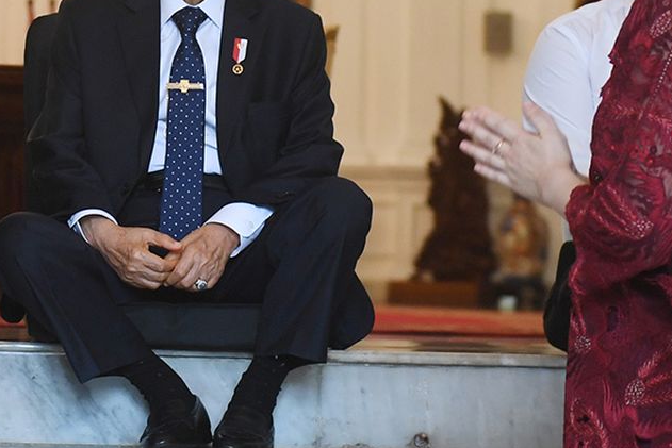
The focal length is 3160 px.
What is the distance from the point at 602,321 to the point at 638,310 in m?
0.06

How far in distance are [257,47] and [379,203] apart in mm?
11292

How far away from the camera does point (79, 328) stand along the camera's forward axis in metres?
5.95

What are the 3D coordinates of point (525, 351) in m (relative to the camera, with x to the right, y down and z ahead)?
(0.43, 0.29, 7.13)

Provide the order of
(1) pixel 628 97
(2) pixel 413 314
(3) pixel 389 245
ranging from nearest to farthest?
(1) pixel 628 97, (2) pixel 413 314, (3) pixel 389 245

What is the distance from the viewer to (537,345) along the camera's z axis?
815cm

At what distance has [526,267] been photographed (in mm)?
16882

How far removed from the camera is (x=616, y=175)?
3.40 meters

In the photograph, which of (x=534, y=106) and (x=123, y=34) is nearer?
(x=534, y=106)

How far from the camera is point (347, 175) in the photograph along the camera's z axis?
17653 millimetres

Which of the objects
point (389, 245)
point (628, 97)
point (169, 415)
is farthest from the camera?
point (389, 245)

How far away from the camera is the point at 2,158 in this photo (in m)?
10.5

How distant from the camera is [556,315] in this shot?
604 centimetres

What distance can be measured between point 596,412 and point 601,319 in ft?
0.36

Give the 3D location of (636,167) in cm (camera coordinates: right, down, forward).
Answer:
(32, -6, 337)

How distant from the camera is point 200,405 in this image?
6086 mm

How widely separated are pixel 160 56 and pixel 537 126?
3.08m

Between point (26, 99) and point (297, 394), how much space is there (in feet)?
3.90

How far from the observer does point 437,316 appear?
14.3 m

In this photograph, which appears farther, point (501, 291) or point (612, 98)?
point (501, 291)

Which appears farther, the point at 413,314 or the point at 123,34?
the point at 413,314

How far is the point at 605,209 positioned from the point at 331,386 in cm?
306

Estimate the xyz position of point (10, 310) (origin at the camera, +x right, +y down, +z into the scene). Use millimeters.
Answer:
(-678, 180, 6549)
